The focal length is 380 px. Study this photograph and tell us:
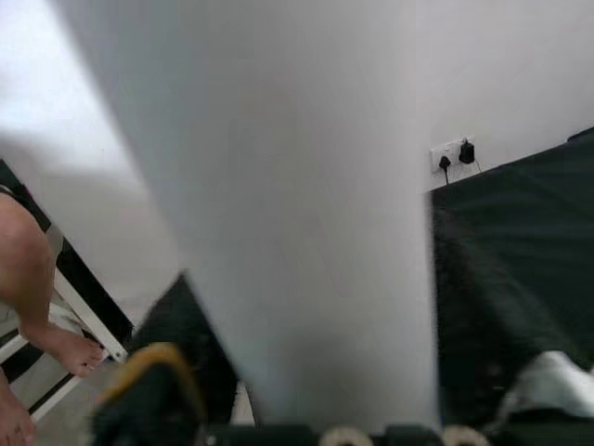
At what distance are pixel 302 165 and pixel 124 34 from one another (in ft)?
0.098

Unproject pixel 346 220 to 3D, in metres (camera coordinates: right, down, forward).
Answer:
(0.009, 0.000, 0.064)

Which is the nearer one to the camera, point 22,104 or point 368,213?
point 368,213

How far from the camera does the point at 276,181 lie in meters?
0.061

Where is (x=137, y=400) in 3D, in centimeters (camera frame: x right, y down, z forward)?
(-2.6, 3.0, 6.1)

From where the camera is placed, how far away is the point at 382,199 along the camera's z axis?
63 mm

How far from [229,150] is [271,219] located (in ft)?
0.045

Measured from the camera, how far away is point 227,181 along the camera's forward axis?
0.204 feet

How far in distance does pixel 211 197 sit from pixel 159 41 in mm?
25

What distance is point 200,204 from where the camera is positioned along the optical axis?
65mm

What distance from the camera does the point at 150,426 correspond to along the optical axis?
60mm

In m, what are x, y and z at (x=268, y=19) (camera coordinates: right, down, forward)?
(-0.004, -0.026, 0.049)

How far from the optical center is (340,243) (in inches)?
2.57

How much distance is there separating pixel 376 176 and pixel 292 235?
17 millimetres

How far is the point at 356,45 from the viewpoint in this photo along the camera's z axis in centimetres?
5.0

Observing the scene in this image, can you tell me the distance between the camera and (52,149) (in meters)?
0.861

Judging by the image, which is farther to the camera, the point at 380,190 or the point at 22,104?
the point at 22,104

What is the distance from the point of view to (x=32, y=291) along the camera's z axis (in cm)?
81.0

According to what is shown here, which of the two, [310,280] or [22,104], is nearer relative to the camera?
[310,280]
